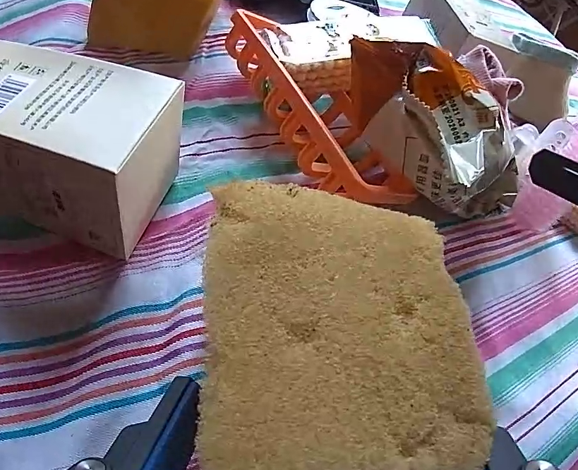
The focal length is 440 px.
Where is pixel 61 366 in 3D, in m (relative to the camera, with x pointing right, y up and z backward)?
(-0.078, -0.043, -0.128)

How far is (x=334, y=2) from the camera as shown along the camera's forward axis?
0.262m

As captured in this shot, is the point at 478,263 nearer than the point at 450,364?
No

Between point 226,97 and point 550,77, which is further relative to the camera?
point 550,77

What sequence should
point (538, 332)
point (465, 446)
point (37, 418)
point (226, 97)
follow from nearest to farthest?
point (465, 446)
point (37, 418)
point (538, 332)
point (226, 97)

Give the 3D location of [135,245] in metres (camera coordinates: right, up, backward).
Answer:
(-0.058, -0.004, -0.159)

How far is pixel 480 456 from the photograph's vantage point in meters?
0.066

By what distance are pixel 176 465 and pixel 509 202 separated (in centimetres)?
19.2

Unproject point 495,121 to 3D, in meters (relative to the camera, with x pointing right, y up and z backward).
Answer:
(0.084, 0.048, -0.161)

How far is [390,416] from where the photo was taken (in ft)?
0.231

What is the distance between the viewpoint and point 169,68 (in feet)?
0.730

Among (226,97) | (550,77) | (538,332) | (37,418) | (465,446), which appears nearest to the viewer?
(465,446)

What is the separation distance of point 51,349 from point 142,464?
76 millimetres

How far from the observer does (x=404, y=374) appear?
7.6 centimetres

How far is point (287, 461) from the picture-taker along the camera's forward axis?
6.5 centimetres

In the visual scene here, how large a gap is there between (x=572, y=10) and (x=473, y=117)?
1610 mm

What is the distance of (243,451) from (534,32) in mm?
571

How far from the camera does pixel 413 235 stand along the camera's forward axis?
0.097m

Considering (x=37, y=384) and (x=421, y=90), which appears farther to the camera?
(x=421, y=90)

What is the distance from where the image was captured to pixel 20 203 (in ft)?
0.463

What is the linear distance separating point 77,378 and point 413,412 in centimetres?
11.0

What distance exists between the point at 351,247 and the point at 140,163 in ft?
0.249

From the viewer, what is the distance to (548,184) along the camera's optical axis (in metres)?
0.166
